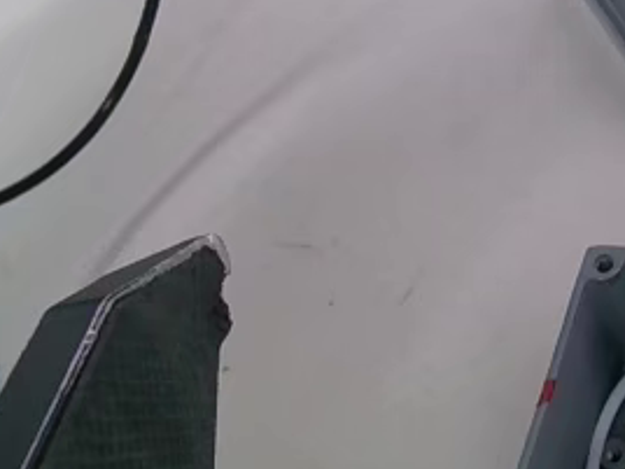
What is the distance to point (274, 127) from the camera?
33.0cm

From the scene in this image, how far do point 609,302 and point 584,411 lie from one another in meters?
0.025

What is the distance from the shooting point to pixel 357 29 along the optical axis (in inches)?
13.10

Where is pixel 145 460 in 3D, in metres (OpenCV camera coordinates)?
(-0.014, 0.019, 0.081)

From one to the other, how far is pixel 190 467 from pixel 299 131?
9.38 inches

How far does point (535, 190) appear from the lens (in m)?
0.260

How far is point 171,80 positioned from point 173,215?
0.066 metres

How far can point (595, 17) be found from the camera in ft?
0.936

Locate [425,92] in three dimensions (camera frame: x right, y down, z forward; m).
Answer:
(0.038, -0.047, 0.300)

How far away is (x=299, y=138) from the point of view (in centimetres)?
31.9

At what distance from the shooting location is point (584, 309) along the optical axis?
7.73 inches

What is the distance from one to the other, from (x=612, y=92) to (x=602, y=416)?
112mm

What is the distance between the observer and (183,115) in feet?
1.182

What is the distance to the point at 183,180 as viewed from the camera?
0.343 metres

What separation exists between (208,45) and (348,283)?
0.463 feet

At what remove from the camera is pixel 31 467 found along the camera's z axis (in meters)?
0.068

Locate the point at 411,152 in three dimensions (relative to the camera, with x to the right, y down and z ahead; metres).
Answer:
(0.032, -0.026, 0.289)

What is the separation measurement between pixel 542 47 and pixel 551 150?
1.67 inches
